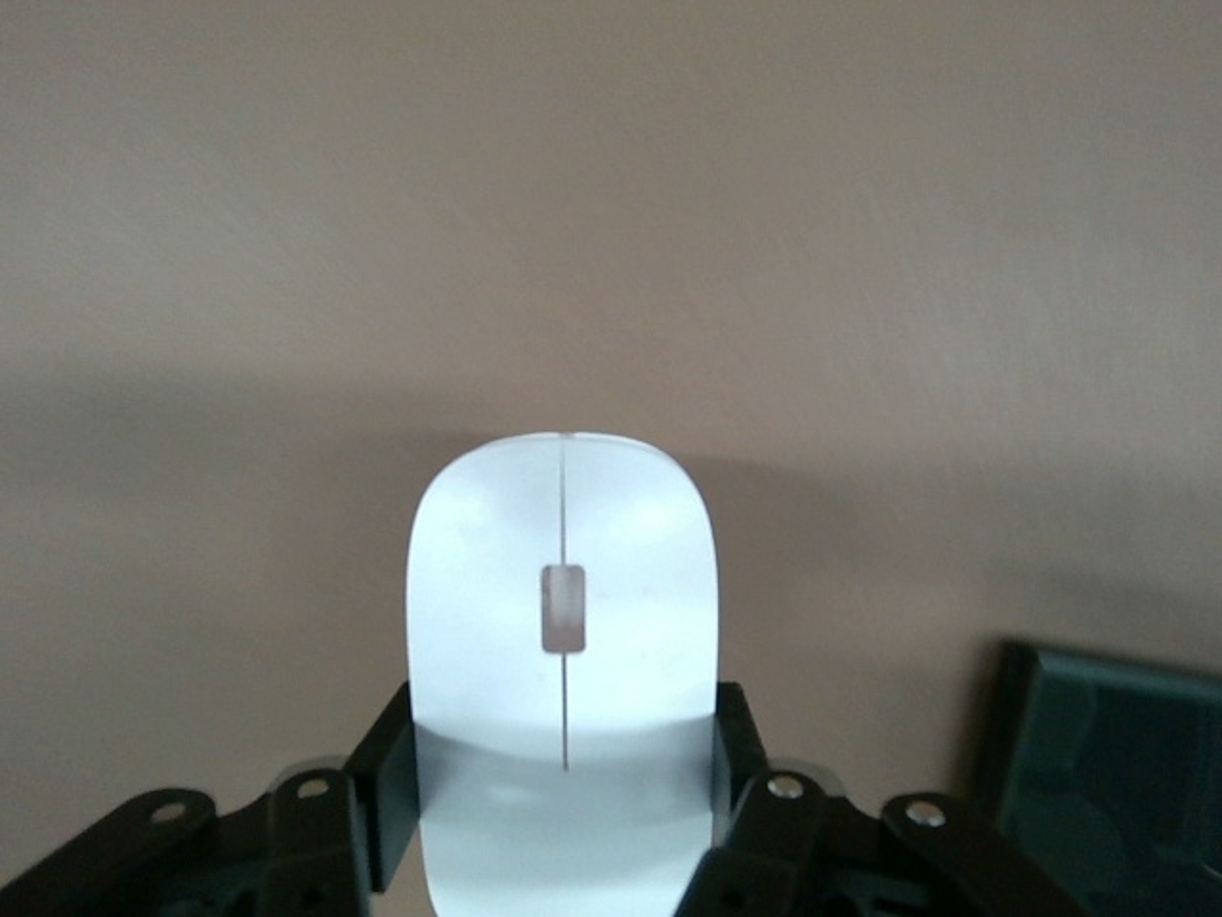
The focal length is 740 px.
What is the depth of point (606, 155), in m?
0.188
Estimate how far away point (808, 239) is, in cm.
19.0
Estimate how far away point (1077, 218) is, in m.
0.190
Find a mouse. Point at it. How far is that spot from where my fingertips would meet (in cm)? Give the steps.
Where the fingertips would meet: at (570, 746), depth ≈ 16.4 cm
Mouse: at (562, 558), depth ≈ 13.7 cm
Forward = object depth − fingertip depth = 13.7 − 16.4 = -2.7 cm
Right of the fingertips ≈ 0.0 cm
Down from the fingertips ≈ -4.5 cm
Total distance = √(forward² + right² + down²) = √((-2.7)² + 0.0² + (-4.5)²) = 5.2 cm
